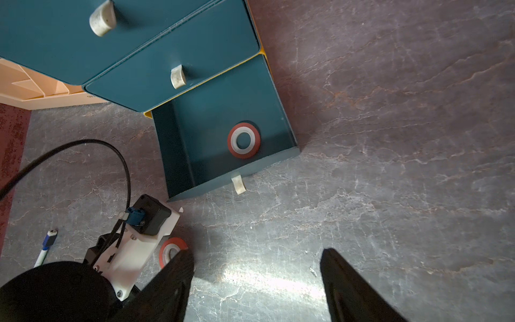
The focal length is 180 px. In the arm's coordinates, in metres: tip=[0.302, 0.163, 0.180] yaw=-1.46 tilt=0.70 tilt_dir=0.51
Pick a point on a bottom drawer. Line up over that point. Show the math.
Bottom drawer: pixel (195, 121)
Where the gripper would land: (292, 217)
Error right in the picture ~ -0.162 m
Error up in the picture ~ 0.145 m
Picture right, in the arm's axes = (cos(yaw), sin(yaw)) = (cos(-1.46), sin(-1.46)) = (0.111, -0.994)
Picture up, in the arm's axes = (-sin(yaw), cos(yaw)) = (0.994, 0.111)
Move = error right * picture right + error up * picture up = -0.162 * (0.111, -0.994) + 0.145 * (0.994, 0.111) = (0.126, 0.177) m
Goal = tip + move = (0.302, 0.163) + (0.126, 0.177) = (0.428, 0.340) m
Length of the move = sqrt(0.126**2 + 0.177**2) = 0.217 m
Lined up to begin with (within 0.02 m)? 0.217 >= 0.02, so no
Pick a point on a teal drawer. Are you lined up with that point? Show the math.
Teal drawer: pixel (213, 41)
Where the gripper would land: (292, 217)
Error right in the picture ~ -0.060 m
Error up in the picture ~ 0.173 m
Picture right, in the arm's axes = (cos(yaw), sin(yaw)) = (cos(-1.46), sin(-1.46)) = (0.111, -0.994)
Picture up, in the arm's axes = (-sin(yaw), cos(yaw)) = (0.994, 0.111)
Move = error right * picture right + error up * picture up = -0.060 * (0.111, -0.994) + 0.173 * (0.994, 0.111) = (0.165, 0.079) m
Goal = tip + move = (0.302, 0.163) + (0.165, 0.079) = (0.467, 0.242) m
Length of the move = sqrt(0.165**2 + 0.079**2) = 0.183 m
Lined up (within 0.02 m)? 0.183 >= 0.02, so no
